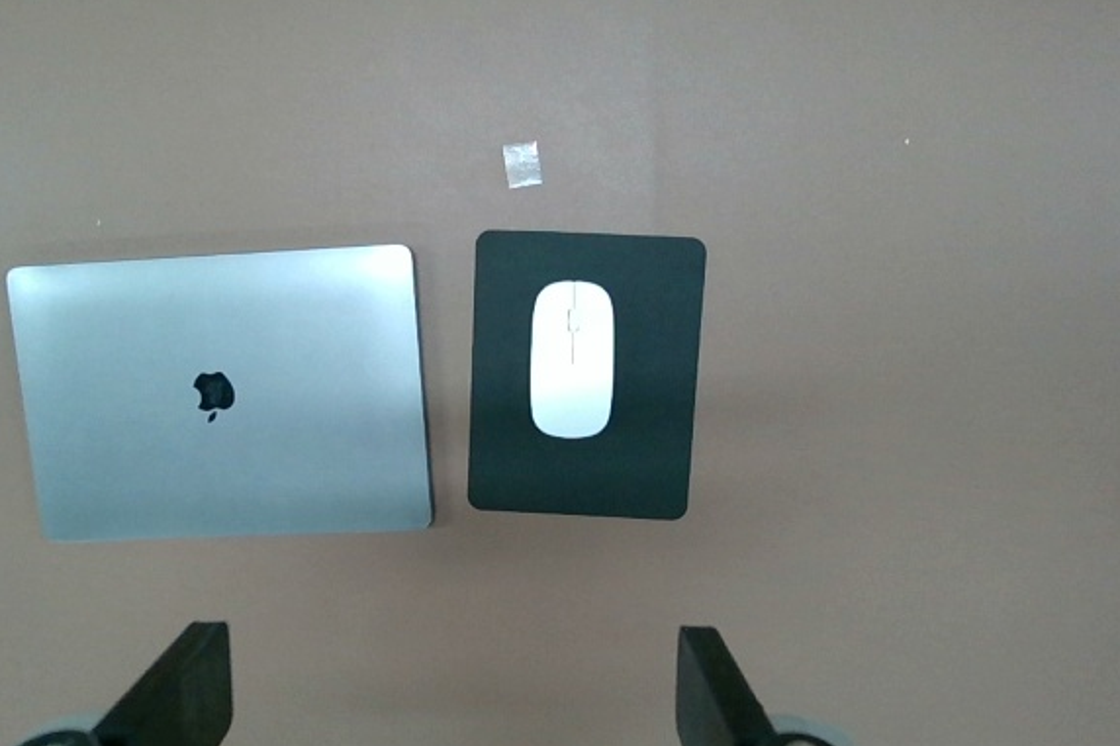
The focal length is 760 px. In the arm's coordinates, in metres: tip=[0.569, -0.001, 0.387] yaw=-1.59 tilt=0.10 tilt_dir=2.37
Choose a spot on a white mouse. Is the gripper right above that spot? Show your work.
White mouse: pixel (572, 314)
Going straight down, the gripper lands at: (526, 355)
Gap right in the image ≈ 0.033 m
Gap up in the image ≈ 0.030 m
Image right, in the arm's axes = (cos(yaw), sin(yaw)) = (cos(-1.59), sin(-1.59)) = (-0.019, -1.000)
Image up, in the arm's axes = (-sin(yaw), cos(yaw)) = (1.000, -0.019)
Move = gap right × image right + gap up × image up = 0.033 × (-0.019, -1.000) + 0.030 × (1.000, -0.019) = (0.029, -0.034) m
Goal = tip + move = (0.569, -0.001) + (0.029, -0.034) = (0.598, -0.035) m
Distance to move = √(0.029² + (-0.034)²) = 0.045 m
Lined up (within 0.02 m)? 0.045 ≥ 0.02, so no
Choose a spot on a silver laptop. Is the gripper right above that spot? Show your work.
Silver laptop: pixel (233, 392)
Going straight down, the gripper lands at: (526, 355)
Gap right in the image ≈ -0.217 m
Gap up in the image ≈ -0.024 m
Image right, in the arm's axes = (cos(yaw), sin(yaw)) = (cos(-1.59), sin(-1.59)) = (-0.019, -1.000)
Image up, in the arm's axes = (-sin(yaw), cos(yaw)) = (1.000, -0.019)
Move = gap right × image right + gap up × image up = -0.217 × (-0.019, -1.000) + (-0.024) × (1.000, -0.019) = (-0.020, 0.217) m
Goal = tip + move = (0.569, -0.001) + (-0.020, 0.217) = (0.549, 0.216) m
Distance to move = √((-0.020)² + 0.217²) = 0.218 m
Lined up (within 0.02 m)? 0.218 ≥ 0.02, so no
